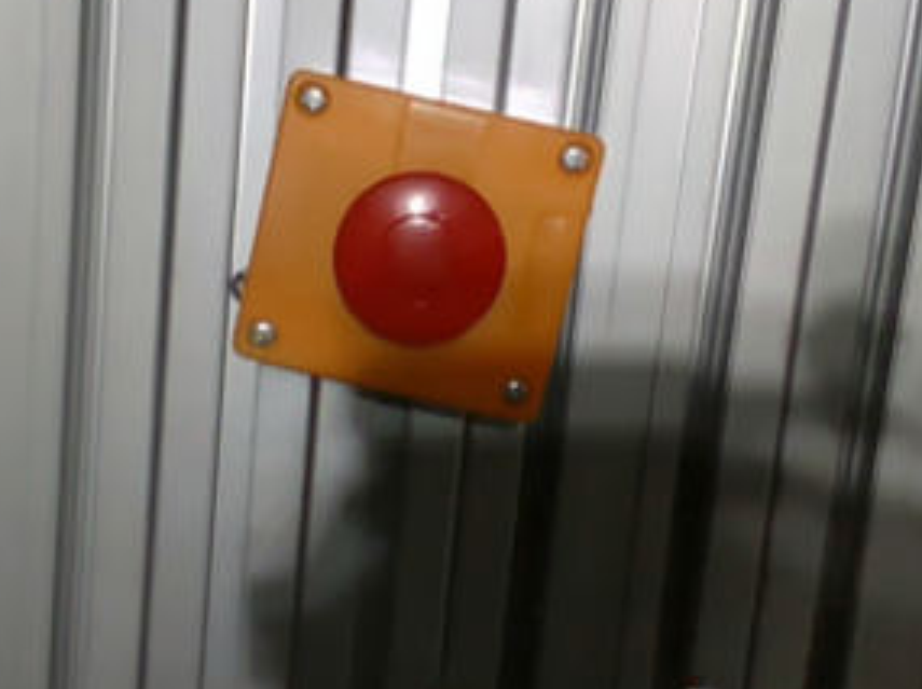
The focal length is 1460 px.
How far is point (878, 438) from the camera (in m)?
0.419
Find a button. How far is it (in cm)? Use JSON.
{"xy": [415, 257], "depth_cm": 33.4}
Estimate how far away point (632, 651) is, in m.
0.434
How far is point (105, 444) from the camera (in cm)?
42.9
